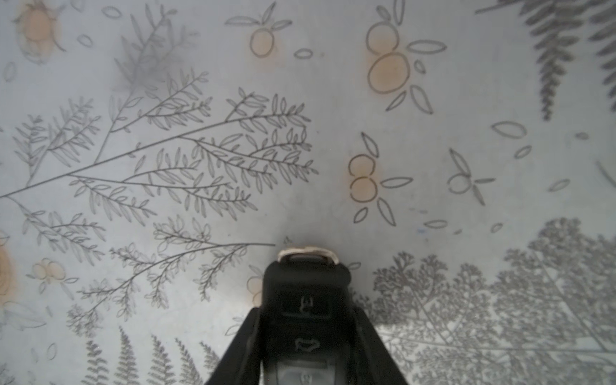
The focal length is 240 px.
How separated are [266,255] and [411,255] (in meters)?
0.056

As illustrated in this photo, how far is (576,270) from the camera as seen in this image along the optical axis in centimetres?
8.3

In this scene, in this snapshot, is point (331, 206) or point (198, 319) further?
point (198, 319)

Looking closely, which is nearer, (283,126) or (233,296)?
(283,126)

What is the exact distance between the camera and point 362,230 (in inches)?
3.56

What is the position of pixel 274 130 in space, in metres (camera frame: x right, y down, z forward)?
(-0.012, -0.021, 0.086)

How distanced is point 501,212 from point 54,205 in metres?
0.183

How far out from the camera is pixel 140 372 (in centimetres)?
12.5

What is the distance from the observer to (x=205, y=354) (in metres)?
0.116

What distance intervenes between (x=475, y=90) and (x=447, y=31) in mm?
19

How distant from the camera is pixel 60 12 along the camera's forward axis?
0.284 ft

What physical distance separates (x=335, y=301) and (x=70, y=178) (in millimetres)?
122

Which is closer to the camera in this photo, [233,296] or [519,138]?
[519,138]

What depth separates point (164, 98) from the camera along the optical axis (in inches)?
3.50

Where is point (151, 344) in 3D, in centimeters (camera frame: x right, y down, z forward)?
(-7.7, 7.0, 11.9)

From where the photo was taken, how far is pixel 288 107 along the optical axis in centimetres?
8.3

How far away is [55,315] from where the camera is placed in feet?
0.407
